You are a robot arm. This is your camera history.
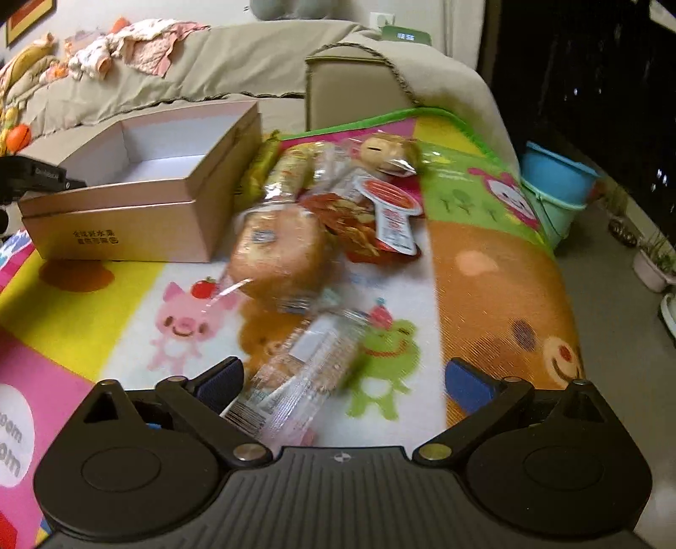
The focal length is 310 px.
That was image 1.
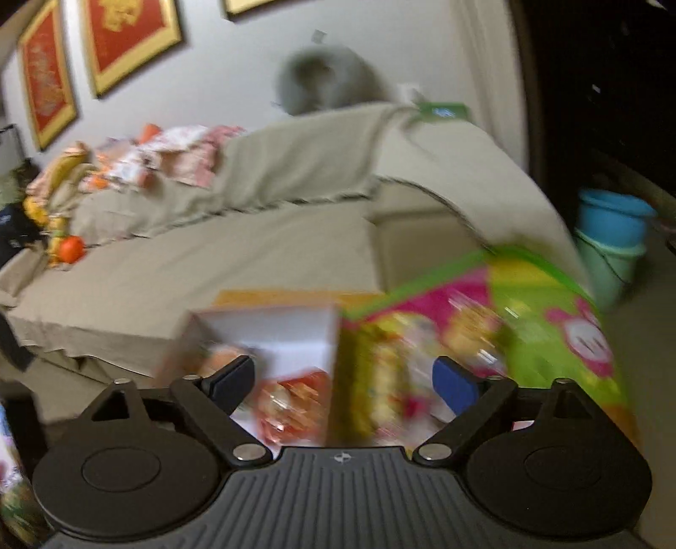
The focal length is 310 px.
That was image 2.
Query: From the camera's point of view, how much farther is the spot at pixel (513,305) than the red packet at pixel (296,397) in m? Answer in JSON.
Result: {"estimate_m": 0.064}
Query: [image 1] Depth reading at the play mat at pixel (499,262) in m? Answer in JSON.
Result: {"estimate_m": 0.225}
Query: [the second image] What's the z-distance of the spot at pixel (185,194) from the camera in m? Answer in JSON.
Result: {"estimate_m": 1.087}
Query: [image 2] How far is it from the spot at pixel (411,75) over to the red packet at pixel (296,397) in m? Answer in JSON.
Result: {"estimate_m": 1.097}
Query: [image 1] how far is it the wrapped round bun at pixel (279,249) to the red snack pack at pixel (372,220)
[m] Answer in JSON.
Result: {"estimate_m": 0.076}
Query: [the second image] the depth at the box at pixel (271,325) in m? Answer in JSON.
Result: {"estimate_m": 0.364}
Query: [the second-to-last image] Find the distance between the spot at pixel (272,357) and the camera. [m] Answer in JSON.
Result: {"estimate_m": 0.157}
